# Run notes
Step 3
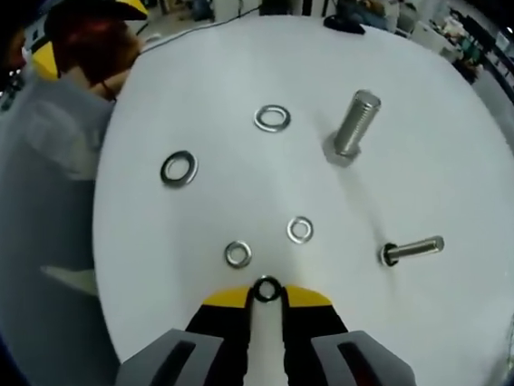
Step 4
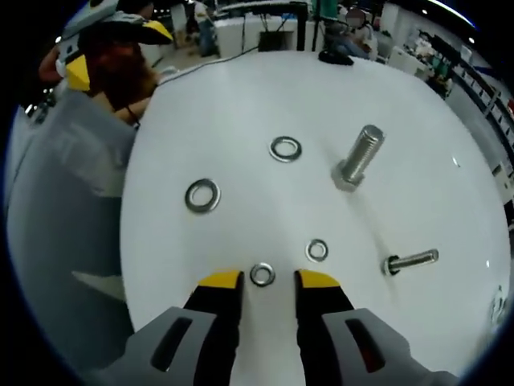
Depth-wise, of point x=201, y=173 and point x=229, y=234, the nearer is point x=229, y=234.
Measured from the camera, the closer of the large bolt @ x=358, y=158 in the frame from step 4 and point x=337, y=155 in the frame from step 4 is the large bolt @ x=358, y=158 in the frame from step 4.
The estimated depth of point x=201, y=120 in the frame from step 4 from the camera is 208 millimetres.
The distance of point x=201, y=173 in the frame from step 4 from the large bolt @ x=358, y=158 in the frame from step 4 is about 147 millimetres.
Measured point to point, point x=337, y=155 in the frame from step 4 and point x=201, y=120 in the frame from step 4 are 180 millimetres apart.
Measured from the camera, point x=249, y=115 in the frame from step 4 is 206 millimetres away.
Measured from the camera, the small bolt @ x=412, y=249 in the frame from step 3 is 88 millimetres away.
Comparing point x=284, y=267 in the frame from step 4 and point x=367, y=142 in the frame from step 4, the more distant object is point x=284, y=267 in the frame from step 4.
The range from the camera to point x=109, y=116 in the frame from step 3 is 213 millimetres.
